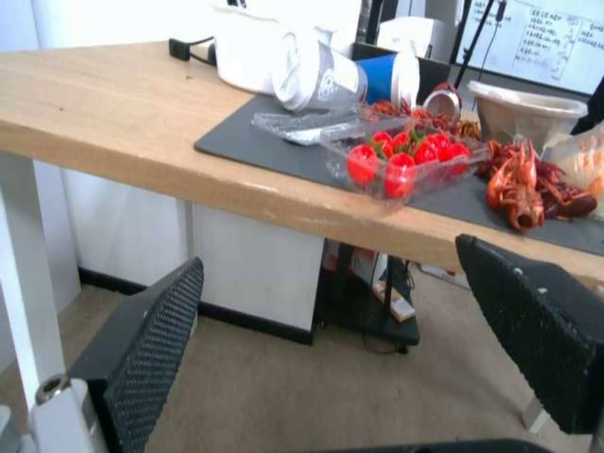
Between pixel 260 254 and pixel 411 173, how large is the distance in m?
0.851

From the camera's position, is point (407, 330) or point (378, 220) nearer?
point (378, 220)

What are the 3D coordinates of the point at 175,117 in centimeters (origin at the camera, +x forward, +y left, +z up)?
(33.4, 14.3, 9.5)

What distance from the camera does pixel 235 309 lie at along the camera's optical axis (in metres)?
1.133

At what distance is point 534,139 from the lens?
0.410 meters

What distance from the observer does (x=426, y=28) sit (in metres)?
0.705

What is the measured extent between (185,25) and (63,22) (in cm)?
36.0

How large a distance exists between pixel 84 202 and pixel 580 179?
1.272 meters

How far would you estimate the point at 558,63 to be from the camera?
7.673 feet

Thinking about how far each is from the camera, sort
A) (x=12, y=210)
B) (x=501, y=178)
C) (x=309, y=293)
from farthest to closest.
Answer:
(x=309, y=293), (x=12, y=210), (x=501, y=178)

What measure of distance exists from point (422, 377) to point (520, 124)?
910mm

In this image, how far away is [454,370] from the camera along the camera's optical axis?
1.202 metres

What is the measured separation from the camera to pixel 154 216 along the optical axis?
1031mm

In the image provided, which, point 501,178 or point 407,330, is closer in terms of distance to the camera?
point 501,178

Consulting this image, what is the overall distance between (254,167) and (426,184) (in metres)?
0.148

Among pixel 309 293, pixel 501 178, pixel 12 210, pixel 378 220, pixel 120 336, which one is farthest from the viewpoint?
pixel 309 293

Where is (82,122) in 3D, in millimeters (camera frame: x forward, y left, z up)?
(276, 205, 77)

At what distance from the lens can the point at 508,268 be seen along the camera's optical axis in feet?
0.295

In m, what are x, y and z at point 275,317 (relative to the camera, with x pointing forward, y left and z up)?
(1.128, 0.108, -0.232)

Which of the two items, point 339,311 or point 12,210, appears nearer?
point 12,210

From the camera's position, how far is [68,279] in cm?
108.4

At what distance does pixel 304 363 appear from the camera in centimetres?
108.7

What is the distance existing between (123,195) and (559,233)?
1.123m
